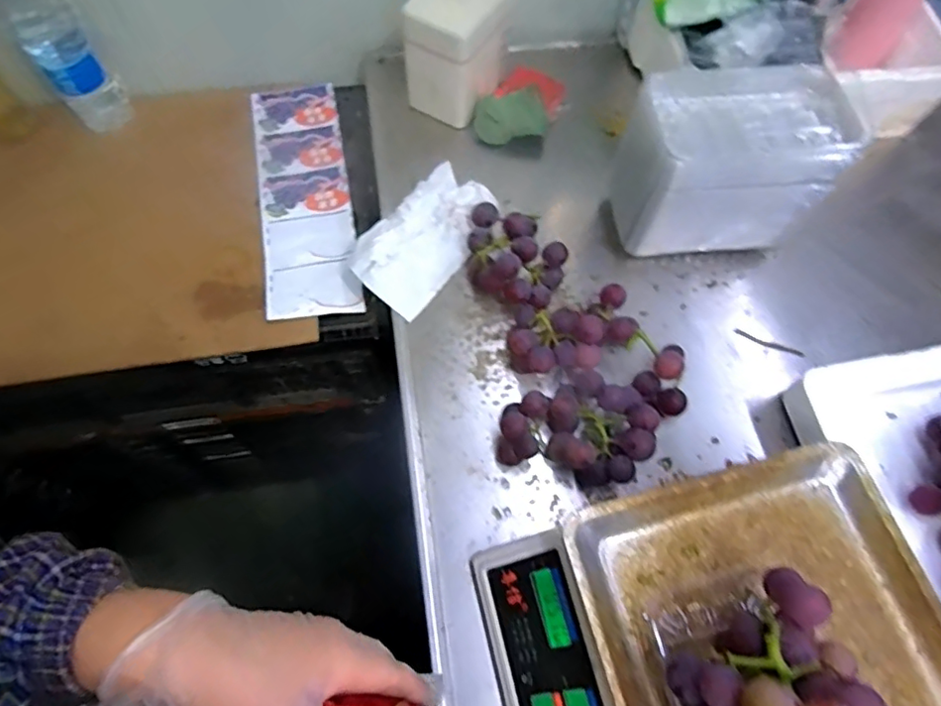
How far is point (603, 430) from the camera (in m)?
0.514
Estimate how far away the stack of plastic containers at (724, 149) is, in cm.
60.9
